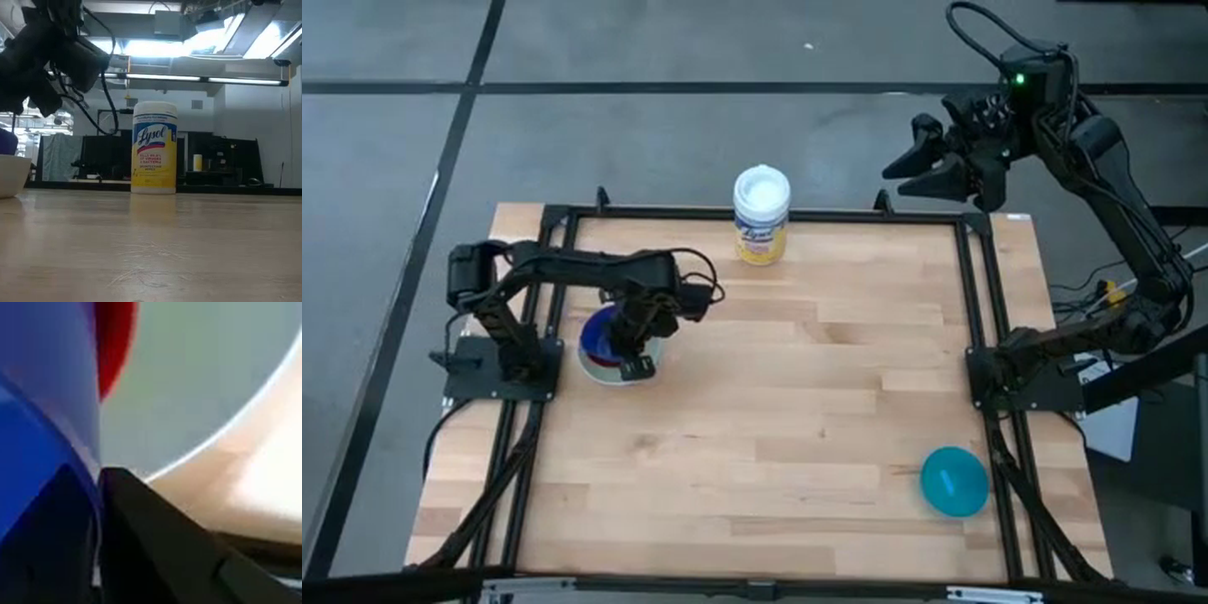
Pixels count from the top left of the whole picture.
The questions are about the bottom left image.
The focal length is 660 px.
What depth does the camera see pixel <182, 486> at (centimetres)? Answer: Close to 29.7 cm.
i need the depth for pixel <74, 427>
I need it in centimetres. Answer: 8.9 cm or so.
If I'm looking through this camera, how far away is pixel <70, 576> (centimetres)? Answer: That's 6.9 cm.
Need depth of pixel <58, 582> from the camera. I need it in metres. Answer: Pixel <58, 582> sits about 0.068 m away.
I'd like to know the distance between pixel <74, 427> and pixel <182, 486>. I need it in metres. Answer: About 0.210 m, straight-line.
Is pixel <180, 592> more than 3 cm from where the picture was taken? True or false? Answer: true
